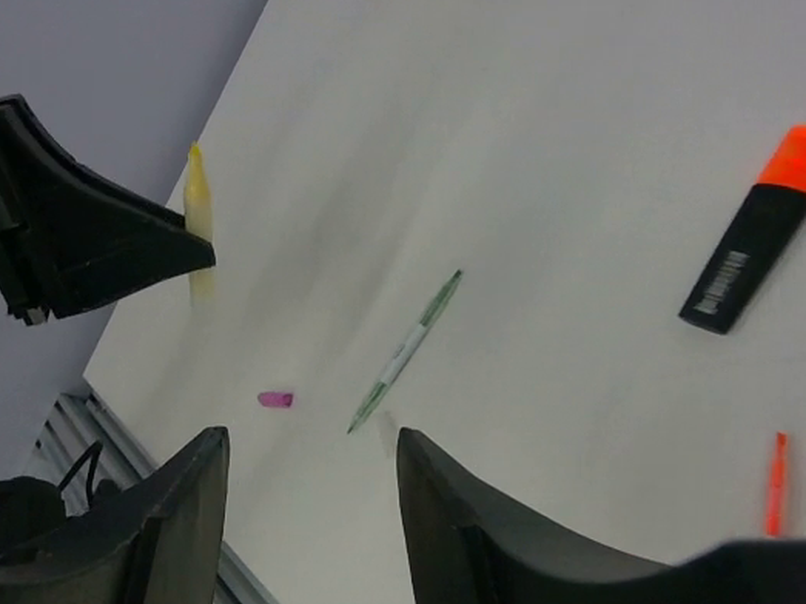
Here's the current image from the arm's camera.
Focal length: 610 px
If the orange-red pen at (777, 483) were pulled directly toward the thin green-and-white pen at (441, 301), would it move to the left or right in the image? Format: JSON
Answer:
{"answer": "left"}
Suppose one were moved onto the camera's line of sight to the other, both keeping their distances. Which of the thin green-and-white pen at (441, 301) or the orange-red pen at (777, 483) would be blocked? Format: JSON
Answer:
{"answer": "the thin green-and-white pen"}
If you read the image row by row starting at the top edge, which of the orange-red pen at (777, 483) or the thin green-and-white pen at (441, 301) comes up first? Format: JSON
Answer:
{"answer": "the thin green-and-white pen"}
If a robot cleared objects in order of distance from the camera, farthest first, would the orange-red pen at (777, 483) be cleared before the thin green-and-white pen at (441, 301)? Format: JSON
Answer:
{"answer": "no"}
